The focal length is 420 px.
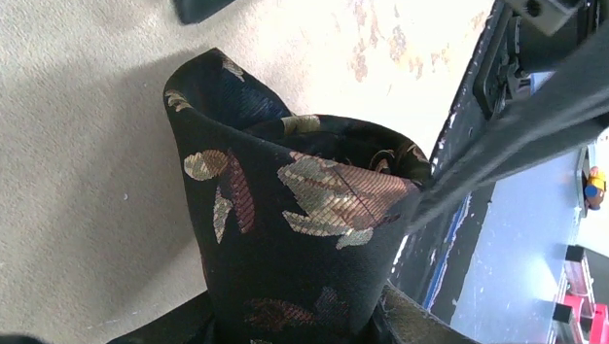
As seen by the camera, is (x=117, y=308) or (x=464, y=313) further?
(x=464, y=313)

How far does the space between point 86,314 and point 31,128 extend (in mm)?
60

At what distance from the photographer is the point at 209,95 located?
5.12 inches

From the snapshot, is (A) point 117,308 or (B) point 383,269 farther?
(A) point 117,308

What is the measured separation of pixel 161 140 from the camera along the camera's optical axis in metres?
0.153

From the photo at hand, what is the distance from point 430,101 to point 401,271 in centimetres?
12.7

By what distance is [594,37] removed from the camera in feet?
0.269

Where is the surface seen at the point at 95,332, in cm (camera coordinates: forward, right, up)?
(13.9, -6.9, -5.3)

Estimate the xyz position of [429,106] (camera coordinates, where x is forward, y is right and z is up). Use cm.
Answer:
(30.9, 9.4, 4.9)

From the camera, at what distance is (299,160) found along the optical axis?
0.244 ft

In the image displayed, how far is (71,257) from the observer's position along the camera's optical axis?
0.436ft

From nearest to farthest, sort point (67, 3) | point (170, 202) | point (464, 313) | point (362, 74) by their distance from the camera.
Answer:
point (67, 3) < point (170, 202) < point (362, 74) < point (464, 313)

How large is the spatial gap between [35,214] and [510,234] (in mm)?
462

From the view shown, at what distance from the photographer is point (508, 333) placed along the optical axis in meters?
0.479

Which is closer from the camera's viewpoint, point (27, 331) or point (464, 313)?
point (27, 331)

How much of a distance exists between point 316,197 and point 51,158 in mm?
94

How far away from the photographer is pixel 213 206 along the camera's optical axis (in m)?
0.082

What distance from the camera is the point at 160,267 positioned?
0.509ft

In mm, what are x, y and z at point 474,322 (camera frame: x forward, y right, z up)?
(387, 165, -145)

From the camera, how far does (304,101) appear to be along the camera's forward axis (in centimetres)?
20.8

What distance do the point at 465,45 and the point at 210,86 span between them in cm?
28.9

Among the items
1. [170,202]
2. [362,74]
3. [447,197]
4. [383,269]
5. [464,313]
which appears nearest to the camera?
[383,269]

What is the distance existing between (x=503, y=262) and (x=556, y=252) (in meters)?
0.291
